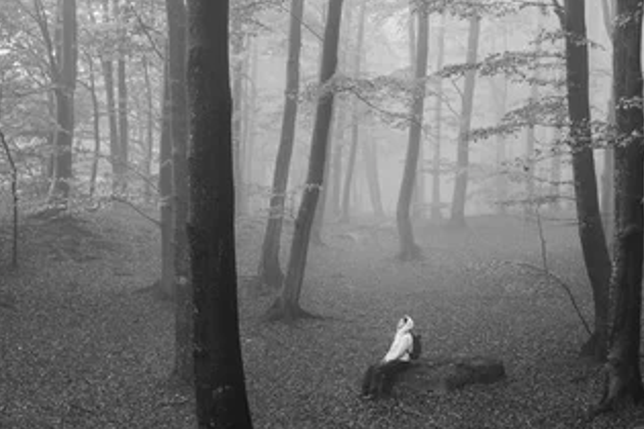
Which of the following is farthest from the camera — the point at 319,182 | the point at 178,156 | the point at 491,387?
the point at 319,182

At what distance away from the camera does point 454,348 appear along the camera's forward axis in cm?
1423

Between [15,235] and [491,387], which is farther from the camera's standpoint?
[15,235]

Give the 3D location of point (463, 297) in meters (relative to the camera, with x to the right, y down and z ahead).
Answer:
(3.42, 2.00, 18.52)

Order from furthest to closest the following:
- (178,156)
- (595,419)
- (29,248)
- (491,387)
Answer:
(29,248) > (178,156) > (491,387) > (595,419)

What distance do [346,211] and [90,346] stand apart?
20029 millimetres

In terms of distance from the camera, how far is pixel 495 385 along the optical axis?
1126 cm

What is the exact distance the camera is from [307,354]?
14.2 meters

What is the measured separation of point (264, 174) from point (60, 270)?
30912 millimetres

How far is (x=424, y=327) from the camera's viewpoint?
1598 cm

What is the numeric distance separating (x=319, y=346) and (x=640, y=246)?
735 centimetres

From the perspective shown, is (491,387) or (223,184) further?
(491,387)

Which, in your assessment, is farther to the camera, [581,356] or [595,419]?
[581,356]

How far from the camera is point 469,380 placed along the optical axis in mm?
11252

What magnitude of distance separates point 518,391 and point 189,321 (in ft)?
16.8

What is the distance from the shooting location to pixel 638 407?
8.77m

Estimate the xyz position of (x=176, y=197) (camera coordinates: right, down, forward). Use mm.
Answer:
(-2511, -303, 13285)

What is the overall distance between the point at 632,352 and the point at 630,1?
402 cm

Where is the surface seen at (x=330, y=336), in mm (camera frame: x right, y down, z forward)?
(165, 2427, 15330)

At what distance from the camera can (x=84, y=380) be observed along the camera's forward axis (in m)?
12.8

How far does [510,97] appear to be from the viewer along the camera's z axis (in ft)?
165

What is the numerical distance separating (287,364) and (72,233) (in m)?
9.57

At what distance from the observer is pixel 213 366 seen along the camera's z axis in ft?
22.3
